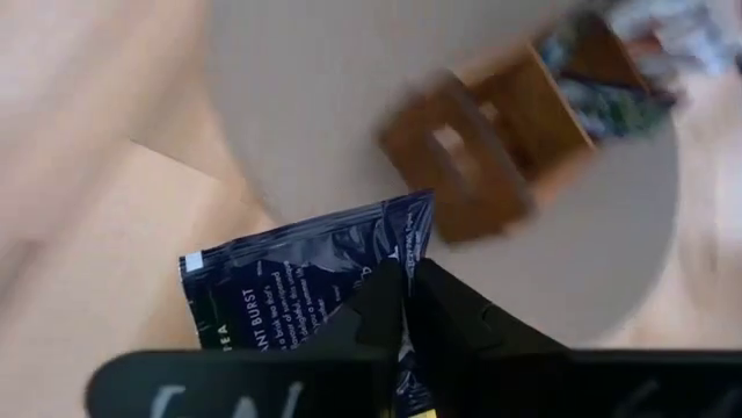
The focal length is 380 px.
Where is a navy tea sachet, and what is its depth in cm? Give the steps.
Location: (304, 279)
Edges: (191, 314), (425, 250)
Size in pixels = sqrt((425 - 191)^2 + (314 - 250)^2) = 243 px
Real size: about 6.6 cm
Depth = focal length * real size / size in pixels = 380 * 6.6 / 243 = 10.3 cm
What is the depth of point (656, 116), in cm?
21.5
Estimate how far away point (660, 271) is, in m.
0.280
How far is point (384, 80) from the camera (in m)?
0.218
